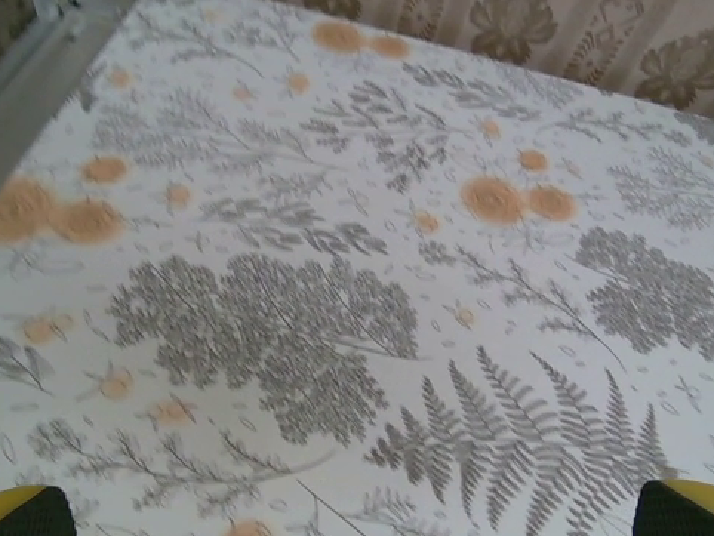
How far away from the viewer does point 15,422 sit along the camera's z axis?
9.49 inches

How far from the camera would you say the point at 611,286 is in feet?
1.150

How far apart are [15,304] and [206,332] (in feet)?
0.304

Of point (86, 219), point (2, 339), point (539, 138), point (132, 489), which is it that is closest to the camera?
point (132, 489)

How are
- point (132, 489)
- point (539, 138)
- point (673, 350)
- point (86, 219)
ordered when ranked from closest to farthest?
point (132, 489)
point (86, 219)
point (673, 350)
point (539, 138)

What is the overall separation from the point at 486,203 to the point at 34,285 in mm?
264

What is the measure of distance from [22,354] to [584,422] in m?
0.275

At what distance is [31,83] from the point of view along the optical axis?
0.377 meters

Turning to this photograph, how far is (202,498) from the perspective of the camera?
23.8 cm

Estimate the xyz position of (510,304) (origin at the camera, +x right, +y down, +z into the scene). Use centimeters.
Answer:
(8.7, 2.1, 32.8)

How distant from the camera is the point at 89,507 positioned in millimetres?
227

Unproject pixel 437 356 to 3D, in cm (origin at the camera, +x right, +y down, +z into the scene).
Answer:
(4.2, 4.6, 30.0)

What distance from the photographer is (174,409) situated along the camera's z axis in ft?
0.845

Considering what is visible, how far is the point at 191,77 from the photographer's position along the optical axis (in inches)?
15.33

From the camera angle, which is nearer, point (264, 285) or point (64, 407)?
point (64, 407)

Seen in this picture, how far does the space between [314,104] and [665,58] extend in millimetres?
277

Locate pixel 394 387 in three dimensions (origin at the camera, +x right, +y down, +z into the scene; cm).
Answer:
(1.9, 5.9, 28.5)

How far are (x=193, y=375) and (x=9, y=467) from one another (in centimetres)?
8.4

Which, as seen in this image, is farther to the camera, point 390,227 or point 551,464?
point 390,227

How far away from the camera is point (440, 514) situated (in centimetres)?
25.2

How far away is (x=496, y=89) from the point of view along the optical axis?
1.454 feet

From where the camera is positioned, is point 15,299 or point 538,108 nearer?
point 15,299

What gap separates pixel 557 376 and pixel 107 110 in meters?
0.309
